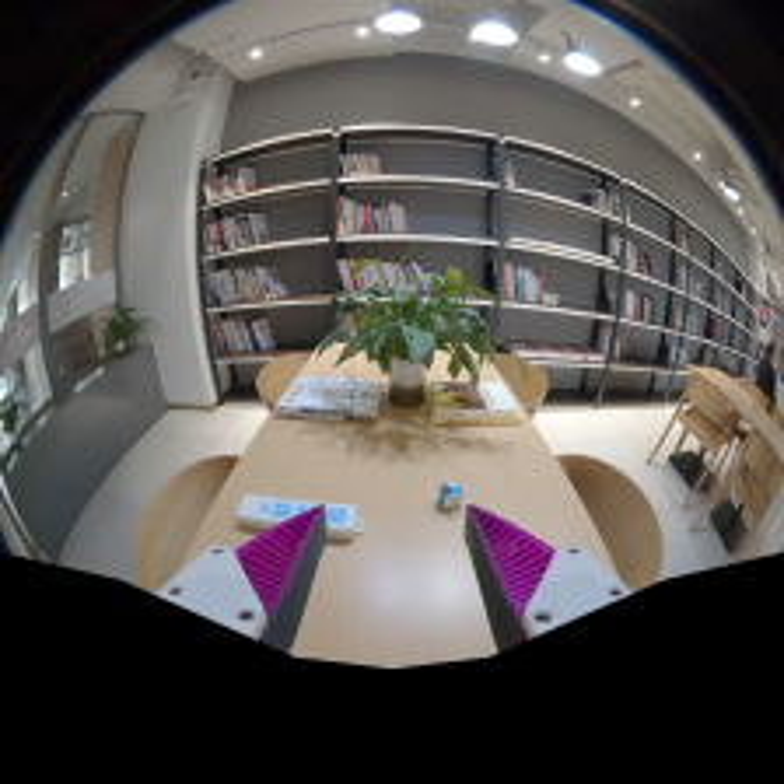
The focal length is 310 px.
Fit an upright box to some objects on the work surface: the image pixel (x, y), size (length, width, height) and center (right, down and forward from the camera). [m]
small blue toy: [449, 495], [0.035, 0.022, 0.046], [0.094, 0.179, 0.471] m

